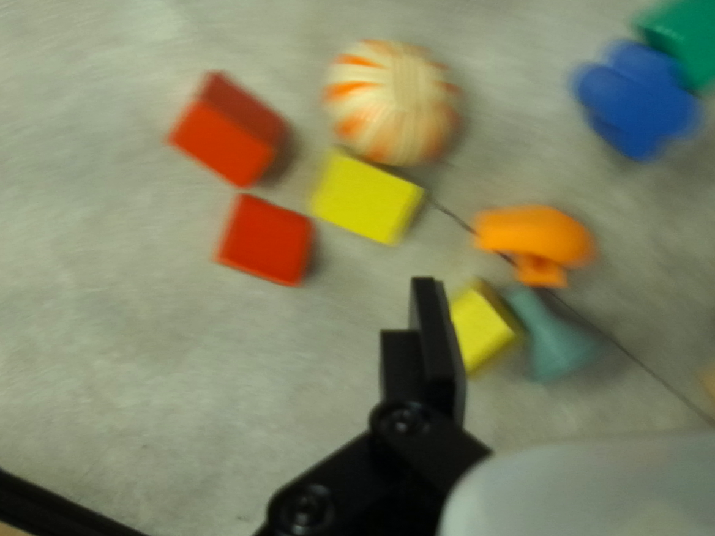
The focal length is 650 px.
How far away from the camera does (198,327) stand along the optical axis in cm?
36.7

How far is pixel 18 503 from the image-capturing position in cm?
40.2

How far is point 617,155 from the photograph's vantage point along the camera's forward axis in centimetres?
33.6

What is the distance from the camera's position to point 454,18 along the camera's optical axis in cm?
29.9

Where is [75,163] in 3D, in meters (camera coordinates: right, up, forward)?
(-0.137, 0.051, 0.319)

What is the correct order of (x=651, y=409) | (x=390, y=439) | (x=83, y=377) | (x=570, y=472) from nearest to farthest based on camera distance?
1. (x=570, y=472)
2. (x=390, y=439)
3. (x=83, y=377)
4. (x=651, y=409)

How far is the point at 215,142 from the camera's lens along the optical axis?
28.7 cm

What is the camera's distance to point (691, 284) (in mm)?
375

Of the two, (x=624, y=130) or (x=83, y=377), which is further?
(x=83, y=377)

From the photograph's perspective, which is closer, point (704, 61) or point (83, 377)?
point (704, 61)

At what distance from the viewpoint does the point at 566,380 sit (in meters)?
0.40

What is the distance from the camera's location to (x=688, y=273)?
372mm

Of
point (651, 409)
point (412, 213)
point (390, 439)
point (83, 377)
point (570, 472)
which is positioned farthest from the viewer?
point (651, 409)

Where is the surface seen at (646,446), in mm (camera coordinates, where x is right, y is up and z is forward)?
(35, -22, 80)

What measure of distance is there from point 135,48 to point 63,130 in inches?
2.12

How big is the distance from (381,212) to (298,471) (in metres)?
0.21

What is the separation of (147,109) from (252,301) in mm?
115

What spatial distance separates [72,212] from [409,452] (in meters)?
0.28

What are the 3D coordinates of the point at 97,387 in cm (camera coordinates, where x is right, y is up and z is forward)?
(-15.3, -7.0, 38.2)

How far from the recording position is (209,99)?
28.3 cm

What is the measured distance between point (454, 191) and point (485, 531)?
0.28 meters

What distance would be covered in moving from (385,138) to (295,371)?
6.64 inches
